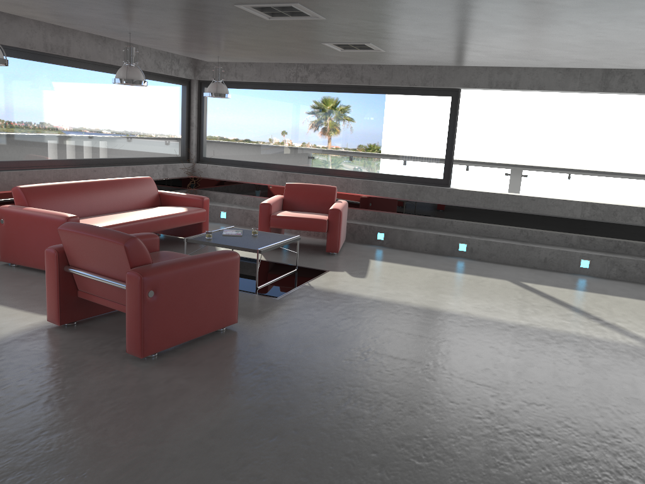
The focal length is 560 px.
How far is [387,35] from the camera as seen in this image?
5387 millimetres

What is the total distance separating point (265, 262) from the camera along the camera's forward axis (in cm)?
719

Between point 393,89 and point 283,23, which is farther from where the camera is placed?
point 393,89

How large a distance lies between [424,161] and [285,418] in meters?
6.27

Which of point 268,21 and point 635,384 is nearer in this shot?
point 635,384

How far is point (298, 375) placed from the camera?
3.93 metres

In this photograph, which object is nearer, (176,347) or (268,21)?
(176,347)

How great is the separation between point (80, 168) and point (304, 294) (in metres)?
4.13

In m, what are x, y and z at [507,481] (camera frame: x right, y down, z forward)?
(0.95, 1.23, 2.86)

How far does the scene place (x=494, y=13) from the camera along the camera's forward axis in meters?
4.17

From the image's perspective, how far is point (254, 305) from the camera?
5.41m

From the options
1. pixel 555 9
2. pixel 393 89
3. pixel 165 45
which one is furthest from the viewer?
pixel 393 89

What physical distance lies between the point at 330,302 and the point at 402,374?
1.73 metres

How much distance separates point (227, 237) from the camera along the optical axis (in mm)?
6484

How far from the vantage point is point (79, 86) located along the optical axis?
25.8 ft

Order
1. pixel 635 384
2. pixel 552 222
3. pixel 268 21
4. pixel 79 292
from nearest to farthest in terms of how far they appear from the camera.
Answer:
pixel 635 384, pixel 79 292, pixel 268 21, pixel 552 222

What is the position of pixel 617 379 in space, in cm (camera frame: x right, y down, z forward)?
(224, 104, 424)

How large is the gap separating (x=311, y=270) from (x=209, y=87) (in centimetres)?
308

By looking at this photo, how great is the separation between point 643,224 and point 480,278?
257cm

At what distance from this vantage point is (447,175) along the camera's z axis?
8.70 m

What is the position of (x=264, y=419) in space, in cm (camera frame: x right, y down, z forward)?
(-35, 105, 332)

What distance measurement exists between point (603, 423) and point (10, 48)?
24.0 ft

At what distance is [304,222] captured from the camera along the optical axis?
7.72 metres
